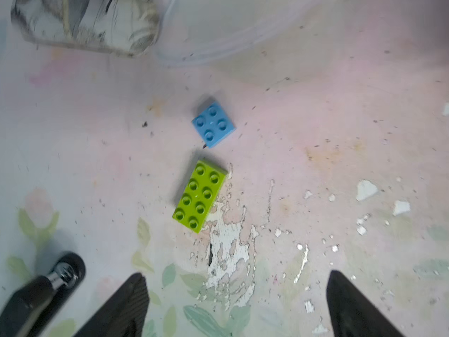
the small light-blue brick at column 214, row 124 grasp width = 1.3 in
